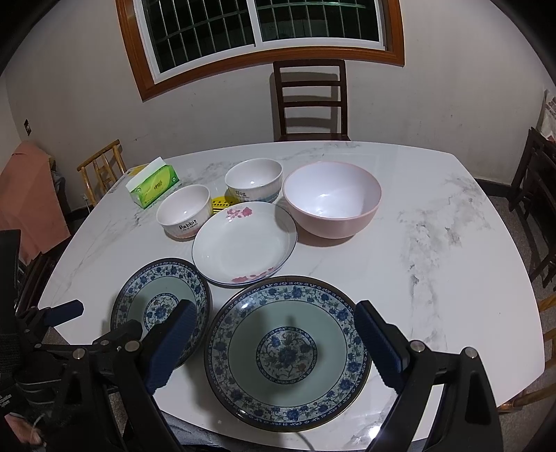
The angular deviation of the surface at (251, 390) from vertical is 78°.
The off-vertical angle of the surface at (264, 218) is 56°.
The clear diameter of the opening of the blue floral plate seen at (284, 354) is 0.182 m.
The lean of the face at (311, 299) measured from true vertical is 68°.
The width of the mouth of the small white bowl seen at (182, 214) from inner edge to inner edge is 0.107 m.
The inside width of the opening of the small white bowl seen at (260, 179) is 0.106 m.
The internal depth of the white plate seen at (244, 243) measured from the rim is 0.027 m.
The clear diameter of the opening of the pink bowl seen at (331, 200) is 0.142 m.
